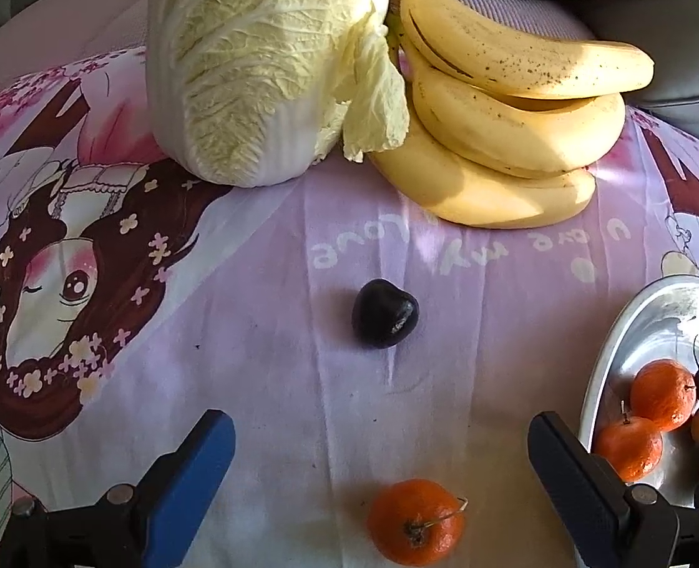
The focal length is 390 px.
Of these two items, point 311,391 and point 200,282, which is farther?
point 200,282

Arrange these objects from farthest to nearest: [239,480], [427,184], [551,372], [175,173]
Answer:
[175,173] → [427,184] → [551,372] → [239,480]

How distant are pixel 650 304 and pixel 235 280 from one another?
0.222m

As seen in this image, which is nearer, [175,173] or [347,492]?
[347,492]

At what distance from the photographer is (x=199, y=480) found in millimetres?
84

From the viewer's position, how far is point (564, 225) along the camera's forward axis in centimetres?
21.8

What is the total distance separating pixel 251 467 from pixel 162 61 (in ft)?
0.576

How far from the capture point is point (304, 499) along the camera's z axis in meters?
0.144

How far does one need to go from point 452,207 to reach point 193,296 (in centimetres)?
14.4

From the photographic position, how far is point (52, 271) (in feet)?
0.610

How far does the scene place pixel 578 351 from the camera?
17.5 cm

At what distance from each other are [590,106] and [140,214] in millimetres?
280

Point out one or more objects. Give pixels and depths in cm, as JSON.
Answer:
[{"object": "cherry", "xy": [384, 313], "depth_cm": 16.4}, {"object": "loose tangerine", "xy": [415, 522], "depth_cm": 11.8}]

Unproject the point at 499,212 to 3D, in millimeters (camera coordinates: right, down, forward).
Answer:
(83, -41, 200)

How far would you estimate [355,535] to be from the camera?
0.137 m

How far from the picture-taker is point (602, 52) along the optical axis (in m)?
0.152

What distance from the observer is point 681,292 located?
16.7cm

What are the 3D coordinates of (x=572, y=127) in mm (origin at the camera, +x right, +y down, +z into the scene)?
(123, -91, 176)
